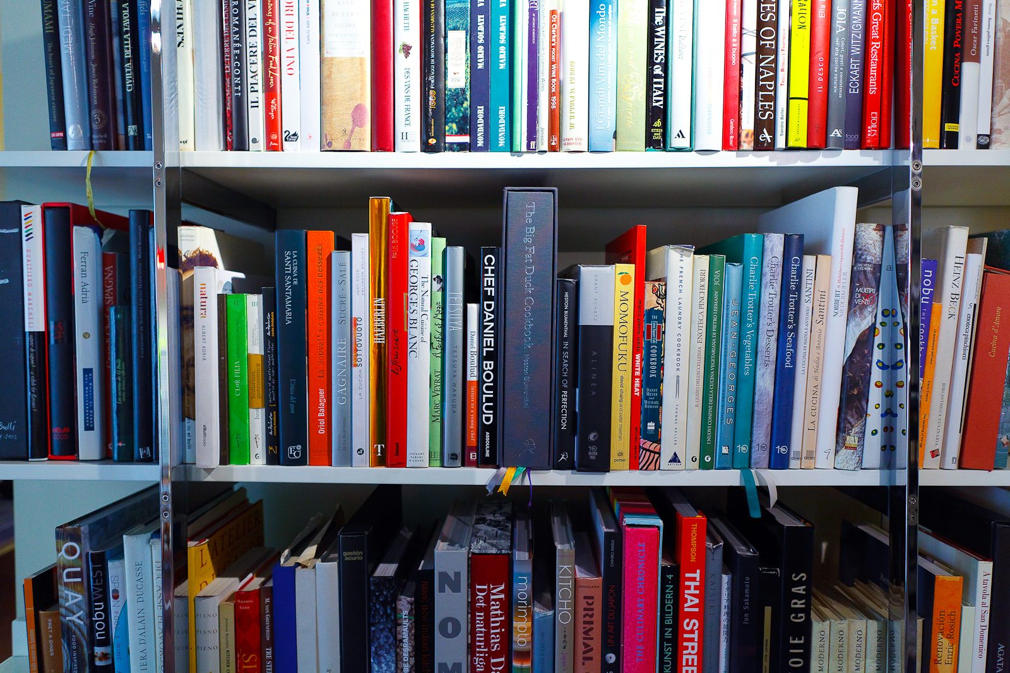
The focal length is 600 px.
object width the red hardcover book at (396, 342): 1.0 in
length estimate for the red hardcover book at (396, 342): 12.3 in
gripper opening for the thick black book at (528, 324): 2.4 in
the green slim book at (748, 333) measured width: 0.8 in
the tall grey book at (452, 358) maximum length: 10.8 in
larger item between the thick black book at (528, 324) and the green slim book at (748, 333): the thick black book
the bright blue book at (787, 349) width, estimated: 0.8 in
viewer distance to the tall grey book at (452, 358): 29.8 in
